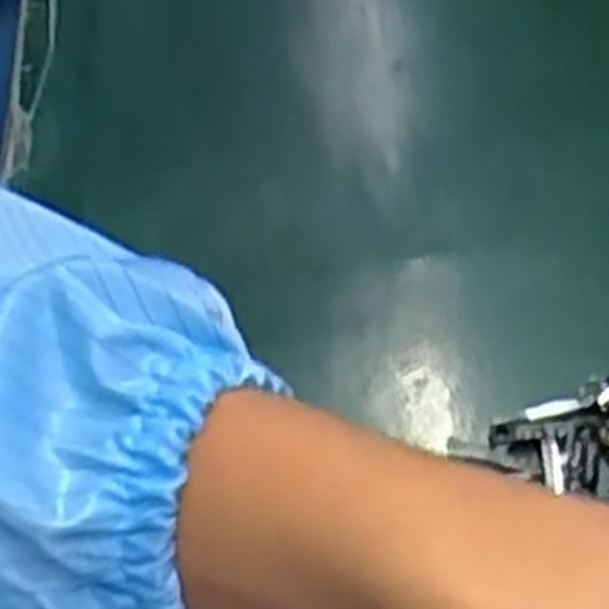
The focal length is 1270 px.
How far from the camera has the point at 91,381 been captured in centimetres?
24.1

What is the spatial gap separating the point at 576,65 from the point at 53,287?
0.227 meters

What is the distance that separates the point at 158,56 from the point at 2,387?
0.218 m

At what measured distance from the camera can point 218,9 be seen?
1.476ft

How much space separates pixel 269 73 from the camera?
416 millimetres

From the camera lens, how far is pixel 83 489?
0.237 m

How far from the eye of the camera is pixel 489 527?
210 mm

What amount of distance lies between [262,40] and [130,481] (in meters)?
0.231

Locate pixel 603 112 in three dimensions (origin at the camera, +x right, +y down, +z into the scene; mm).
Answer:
(94, -60, 392)

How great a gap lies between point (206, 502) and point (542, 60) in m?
0.238

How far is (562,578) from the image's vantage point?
0.656 feet

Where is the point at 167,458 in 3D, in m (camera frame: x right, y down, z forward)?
(-0.025, 0.028, 0.234)

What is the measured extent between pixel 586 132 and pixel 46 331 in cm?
20.7

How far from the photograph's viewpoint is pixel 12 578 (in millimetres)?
244

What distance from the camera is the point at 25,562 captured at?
245mm

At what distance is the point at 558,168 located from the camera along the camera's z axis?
0.384 m

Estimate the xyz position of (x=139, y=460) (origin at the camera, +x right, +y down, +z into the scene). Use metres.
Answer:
(-0.030, 0.028, 0.237)
